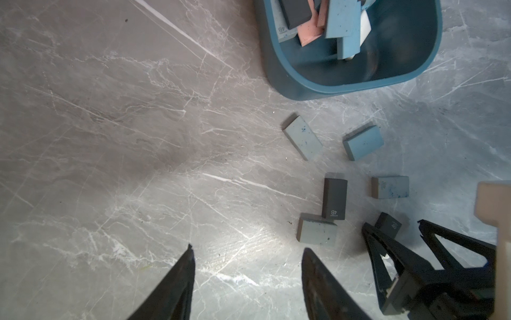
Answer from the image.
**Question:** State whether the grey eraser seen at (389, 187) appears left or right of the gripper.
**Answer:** Right

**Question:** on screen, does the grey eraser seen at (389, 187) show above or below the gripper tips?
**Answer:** Above

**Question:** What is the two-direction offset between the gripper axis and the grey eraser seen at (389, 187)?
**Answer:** Right 17.3 centimetres, down 4.3 centimetres

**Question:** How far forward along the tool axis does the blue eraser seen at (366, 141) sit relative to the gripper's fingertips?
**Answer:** 13.8 centimetres

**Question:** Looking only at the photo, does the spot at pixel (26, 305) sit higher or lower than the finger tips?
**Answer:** Lower

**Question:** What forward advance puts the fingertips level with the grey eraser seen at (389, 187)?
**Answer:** 11.9 centimetres

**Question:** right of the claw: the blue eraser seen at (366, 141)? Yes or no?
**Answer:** Yes

